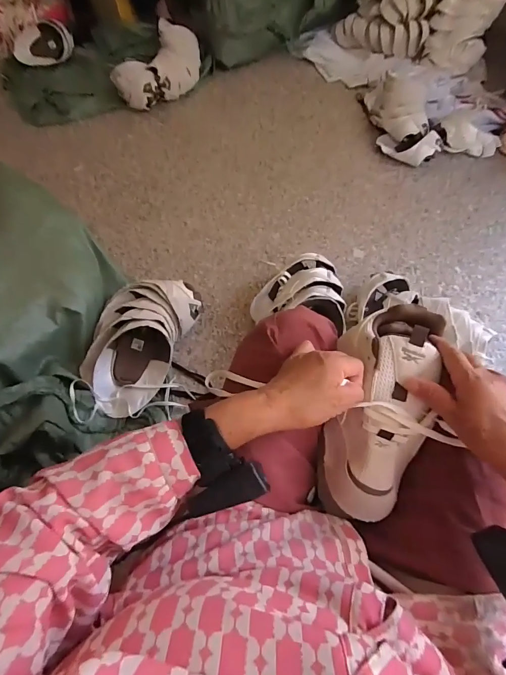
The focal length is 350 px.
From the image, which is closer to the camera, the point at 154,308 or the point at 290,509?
the point at 290,509

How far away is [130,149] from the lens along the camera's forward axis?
1215mm

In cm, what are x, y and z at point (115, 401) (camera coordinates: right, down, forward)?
(-32.0, 14.9, 80.6)

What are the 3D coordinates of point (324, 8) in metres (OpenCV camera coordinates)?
(0.278, -1.270, 1.339)

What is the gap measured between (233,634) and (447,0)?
1946mm

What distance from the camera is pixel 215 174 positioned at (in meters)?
1.160

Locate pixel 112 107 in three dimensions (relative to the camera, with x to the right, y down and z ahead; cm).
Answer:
(-53.2, -86.9, 131.1)

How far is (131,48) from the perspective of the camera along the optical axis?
4.762 feet

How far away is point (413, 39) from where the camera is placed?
136.3 cm

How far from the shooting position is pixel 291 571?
11.32 inches

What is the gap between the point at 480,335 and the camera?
739mm

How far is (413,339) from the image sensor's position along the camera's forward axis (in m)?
0.377

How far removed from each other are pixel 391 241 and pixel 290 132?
0.571 metres

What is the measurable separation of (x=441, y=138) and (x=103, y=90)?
4.047 feet

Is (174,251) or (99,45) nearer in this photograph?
(174,251)

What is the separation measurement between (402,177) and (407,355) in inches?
40.45

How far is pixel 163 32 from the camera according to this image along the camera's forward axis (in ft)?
4.337

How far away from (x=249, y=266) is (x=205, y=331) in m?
0.243

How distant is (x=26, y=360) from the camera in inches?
29.00

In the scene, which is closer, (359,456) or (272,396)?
(272,396)

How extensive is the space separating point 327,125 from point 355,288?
721mm

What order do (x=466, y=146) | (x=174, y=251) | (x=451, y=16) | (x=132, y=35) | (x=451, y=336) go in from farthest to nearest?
(x=132, y=35), (x=451, y=16), (x=466, y=146), (x=174, y=251), (x=451, y=336)

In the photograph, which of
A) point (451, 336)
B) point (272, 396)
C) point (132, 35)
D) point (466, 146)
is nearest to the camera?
point (272, 396)
